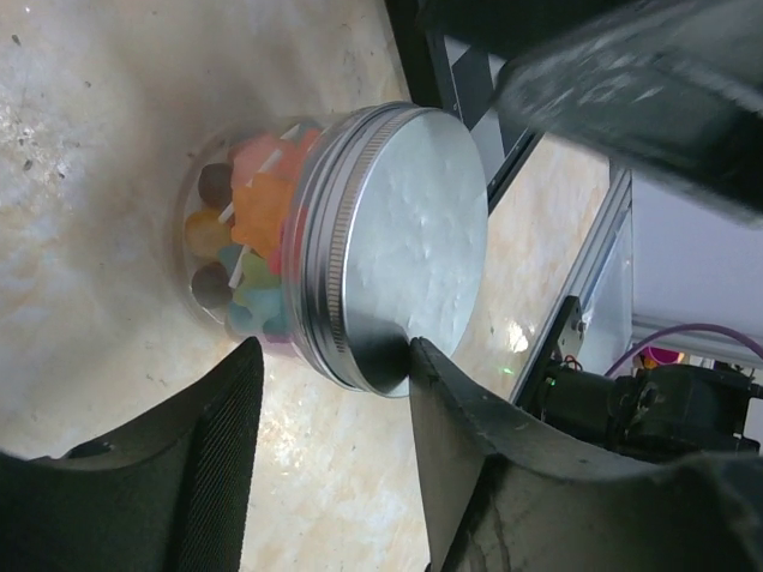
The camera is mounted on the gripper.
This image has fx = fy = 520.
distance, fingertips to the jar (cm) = 4
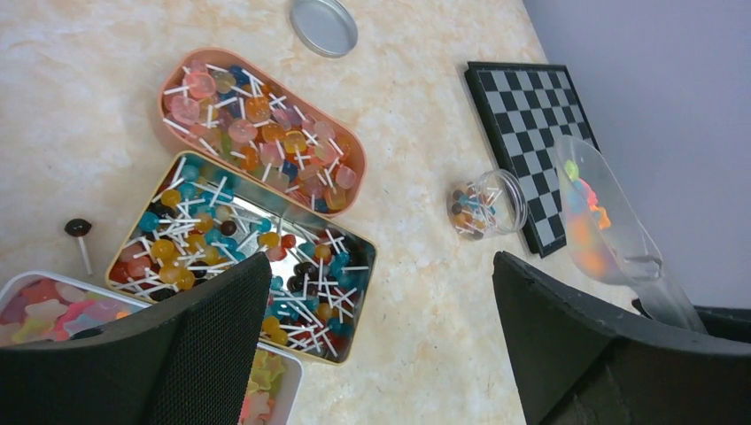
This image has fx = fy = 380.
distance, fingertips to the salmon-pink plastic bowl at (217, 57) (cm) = 29
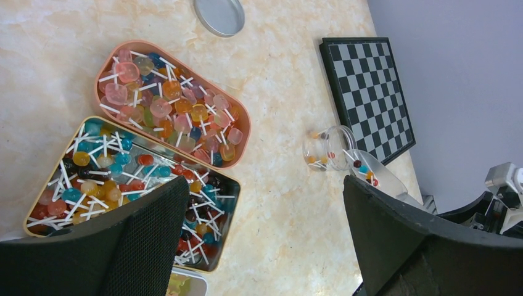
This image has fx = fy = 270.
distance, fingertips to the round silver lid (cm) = 36
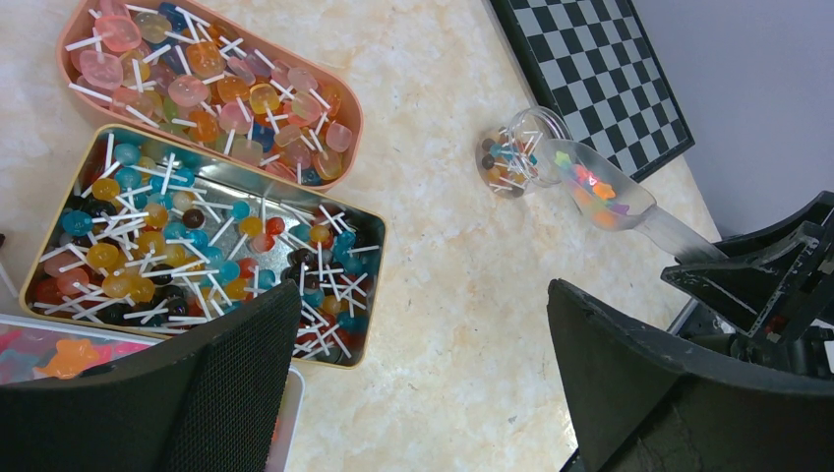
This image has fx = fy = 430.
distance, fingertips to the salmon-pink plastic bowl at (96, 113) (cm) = 24
